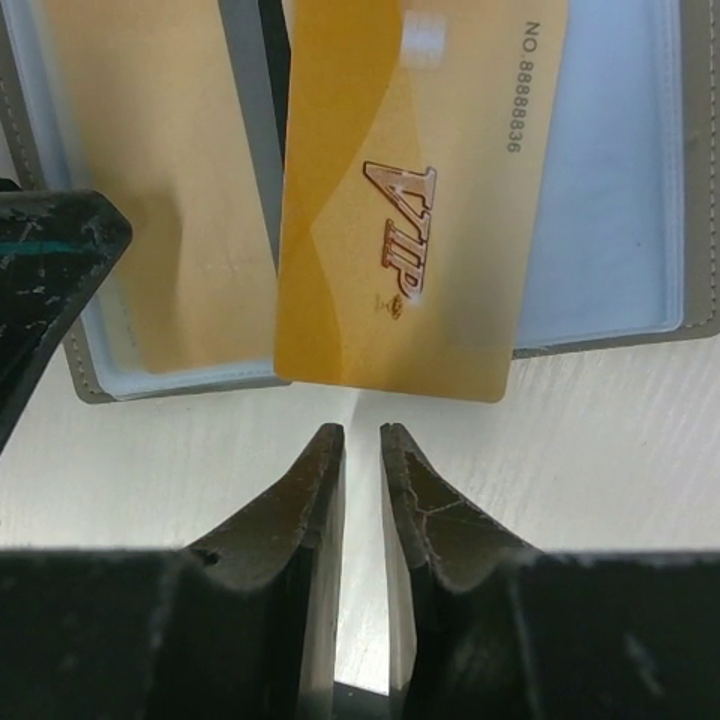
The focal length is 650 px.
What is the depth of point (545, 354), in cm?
15.5
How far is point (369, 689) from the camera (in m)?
0.189
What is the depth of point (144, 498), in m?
0.179
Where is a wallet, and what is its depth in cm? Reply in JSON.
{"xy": [138, 86], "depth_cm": 13.7}
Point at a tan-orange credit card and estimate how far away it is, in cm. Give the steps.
Location: (420, 74)
Opposite edges: (283, 187), (537, 201)
Size in the image = sqrt((537 - 283)**2 + (201 - 187)**2) = 254 px
True size ~ 5.3 cm
Distance from the camera = focal length * true size / size in the image = 650 * 5.3 / 254 = 13.6 cm
